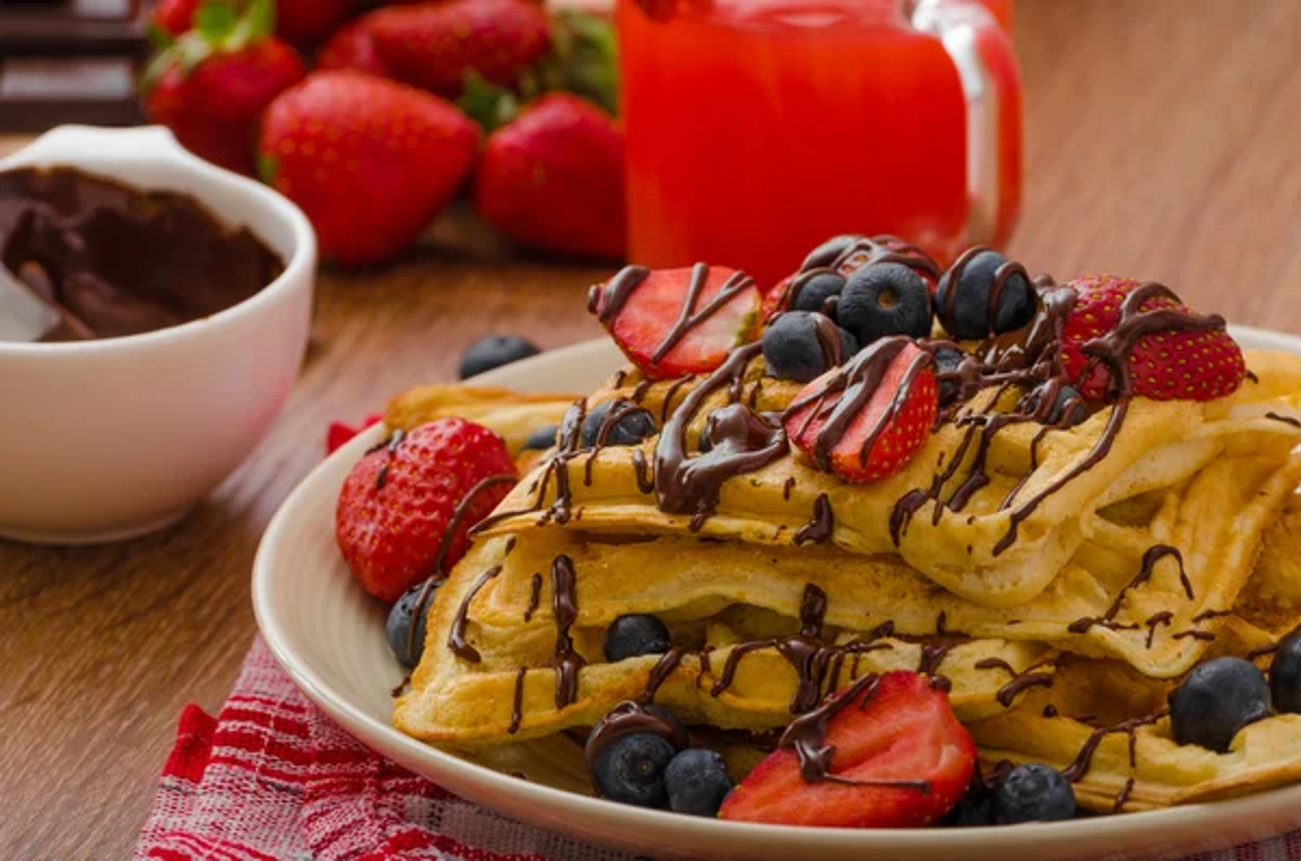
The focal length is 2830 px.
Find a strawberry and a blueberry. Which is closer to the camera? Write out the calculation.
Strawberry: pixel (868, 753), depth: about 39.0 cm
Blueberry: pixel (979, 300), depth: about 43.7 cm
Compare the depths: 39.0 < 43.7
Answer: strawberry
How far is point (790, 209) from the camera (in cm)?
59.3
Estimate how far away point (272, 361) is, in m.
0.52
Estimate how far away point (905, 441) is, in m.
0.41
